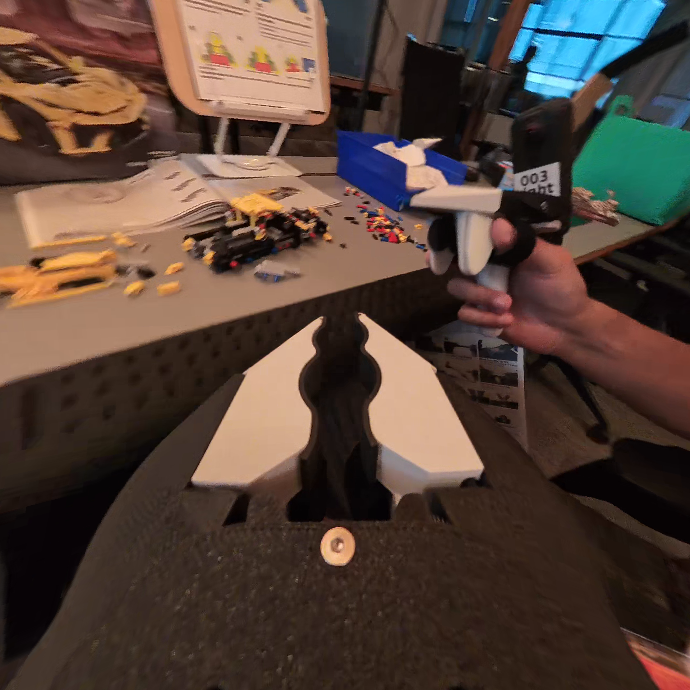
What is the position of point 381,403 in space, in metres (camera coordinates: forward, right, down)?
(0.083, 0.010, 0.017)

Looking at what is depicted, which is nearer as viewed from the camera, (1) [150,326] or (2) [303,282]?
(1) [150,326]

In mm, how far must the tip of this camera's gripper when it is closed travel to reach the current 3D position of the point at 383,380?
66

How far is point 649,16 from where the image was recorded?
4.387m

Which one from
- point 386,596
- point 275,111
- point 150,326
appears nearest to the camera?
point 386,596

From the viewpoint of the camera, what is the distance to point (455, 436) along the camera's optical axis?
74 mm

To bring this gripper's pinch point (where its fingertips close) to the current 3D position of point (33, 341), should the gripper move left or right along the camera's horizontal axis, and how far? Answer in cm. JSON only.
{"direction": "left", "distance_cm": 29.4}

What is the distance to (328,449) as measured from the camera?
0.948 ft

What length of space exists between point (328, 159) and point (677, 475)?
3.432 ft

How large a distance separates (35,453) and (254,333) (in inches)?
6.95

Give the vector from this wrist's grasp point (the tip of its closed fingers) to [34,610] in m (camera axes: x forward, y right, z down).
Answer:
(0.021, -0.186, 0.173)

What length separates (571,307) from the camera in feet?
0.798

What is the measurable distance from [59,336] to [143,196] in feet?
1.133

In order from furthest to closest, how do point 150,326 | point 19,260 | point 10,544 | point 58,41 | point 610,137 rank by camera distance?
1. point 610,137
2. point 58,41
3. point 19,260
4. point 150,326
5. point 10,544

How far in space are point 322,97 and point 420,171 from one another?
287mm

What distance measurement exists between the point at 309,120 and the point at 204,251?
0.484 m

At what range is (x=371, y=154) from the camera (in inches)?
27.12

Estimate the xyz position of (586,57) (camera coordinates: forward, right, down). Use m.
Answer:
(4.772, 3.984, -4.743)

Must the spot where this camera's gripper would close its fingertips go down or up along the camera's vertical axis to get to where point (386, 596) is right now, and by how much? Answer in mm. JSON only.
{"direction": "down", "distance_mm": 53}

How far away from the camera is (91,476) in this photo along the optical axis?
0.650 ft

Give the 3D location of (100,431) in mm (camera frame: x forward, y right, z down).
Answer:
(207, -175, 62)

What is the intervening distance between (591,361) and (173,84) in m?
0.771

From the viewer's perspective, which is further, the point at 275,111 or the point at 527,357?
the point at 527,357

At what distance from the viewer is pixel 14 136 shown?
17.54 inches

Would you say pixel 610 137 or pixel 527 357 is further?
pixel 527 357

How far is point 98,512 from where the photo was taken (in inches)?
7.65

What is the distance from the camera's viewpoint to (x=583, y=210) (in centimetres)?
99.0
